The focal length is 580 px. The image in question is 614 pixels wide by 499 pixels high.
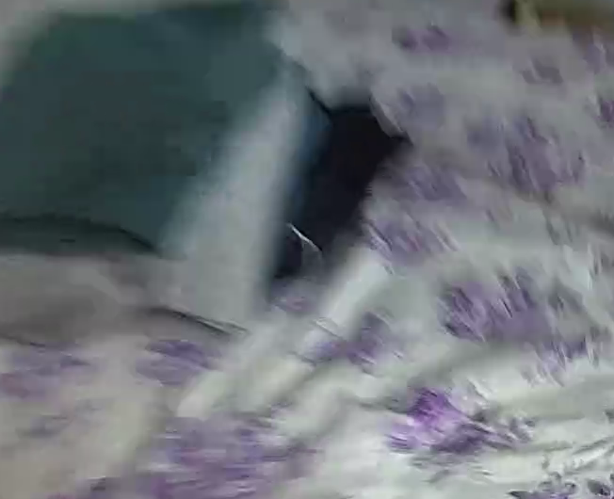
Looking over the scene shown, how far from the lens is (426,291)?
315mm

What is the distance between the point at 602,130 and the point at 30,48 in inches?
16.39

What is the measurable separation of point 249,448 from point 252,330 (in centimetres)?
8.1

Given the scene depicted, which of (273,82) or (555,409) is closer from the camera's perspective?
(555,409)

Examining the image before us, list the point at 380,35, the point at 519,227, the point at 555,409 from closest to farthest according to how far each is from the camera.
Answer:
the point at 555,409 < the point at 519,227 < the point at 380,35

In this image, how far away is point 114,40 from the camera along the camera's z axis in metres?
0.299

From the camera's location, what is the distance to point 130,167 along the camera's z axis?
24.6 centimetres

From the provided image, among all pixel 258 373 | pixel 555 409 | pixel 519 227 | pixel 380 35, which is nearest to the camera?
pixel 555 409

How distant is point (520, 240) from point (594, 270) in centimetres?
5.2

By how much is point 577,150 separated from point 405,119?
140 mm

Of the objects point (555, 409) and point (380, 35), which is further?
point (380, 35)

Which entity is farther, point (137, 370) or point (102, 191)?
point (137, 370)

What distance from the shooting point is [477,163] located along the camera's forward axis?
408 millimetres

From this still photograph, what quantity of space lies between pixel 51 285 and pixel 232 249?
9.9 centimetres

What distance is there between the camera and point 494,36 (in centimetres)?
47.9

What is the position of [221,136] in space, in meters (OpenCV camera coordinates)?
(-0.042, -0.054, 0.270)

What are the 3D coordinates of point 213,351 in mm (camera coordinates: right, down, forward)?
(-50, 51, 298)

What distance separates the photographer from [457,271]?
1.070ft

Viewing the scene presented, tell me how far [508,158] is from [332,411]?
0.243m

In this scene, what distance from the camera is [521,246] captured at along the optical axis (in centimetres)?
33.6

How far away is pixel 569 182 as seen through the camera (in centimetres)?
37.0

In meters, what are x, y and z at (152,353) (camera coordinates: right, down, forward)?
(-0.086, 0.052, 0.308)

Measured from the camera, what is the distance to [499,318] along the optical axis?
287mm
